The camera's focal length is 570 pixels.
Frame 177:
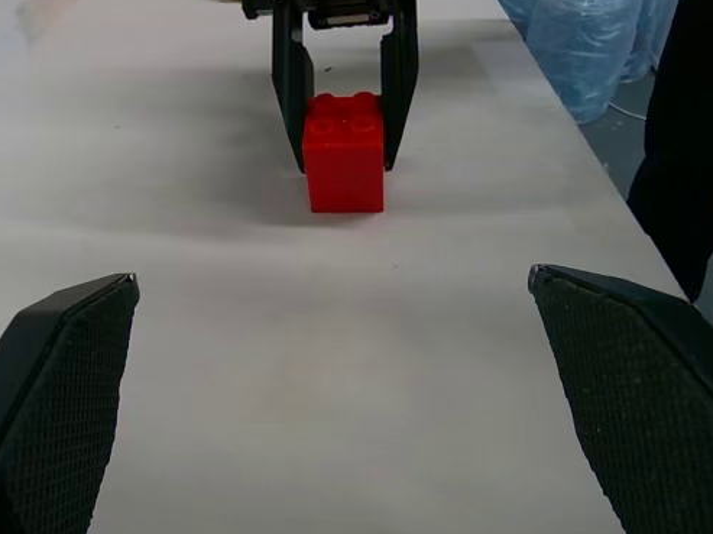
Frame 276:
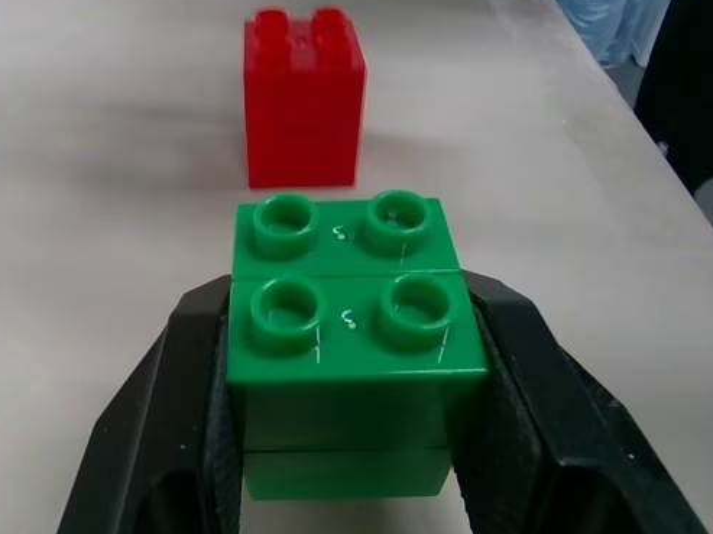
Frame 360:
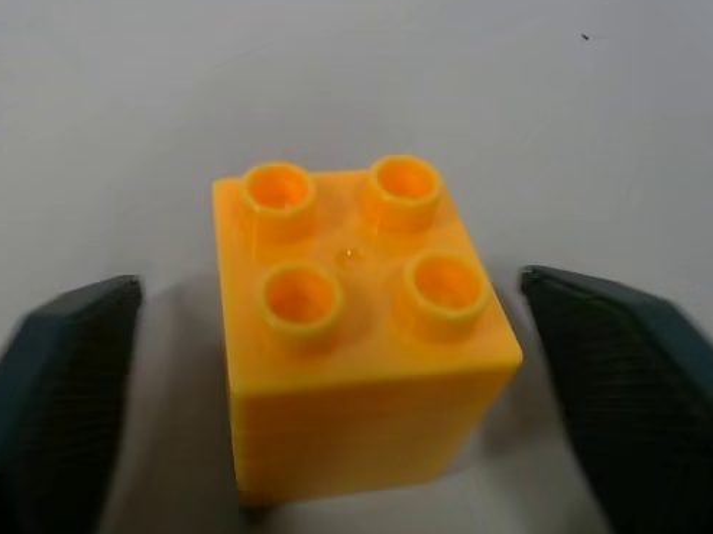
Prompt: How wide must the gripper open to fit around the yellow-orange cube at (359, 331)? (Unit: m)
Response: 0.036

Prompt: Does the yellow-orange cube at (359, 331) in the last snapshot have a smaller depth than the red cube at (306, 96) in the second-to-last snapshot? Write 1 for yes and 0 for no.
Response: 1

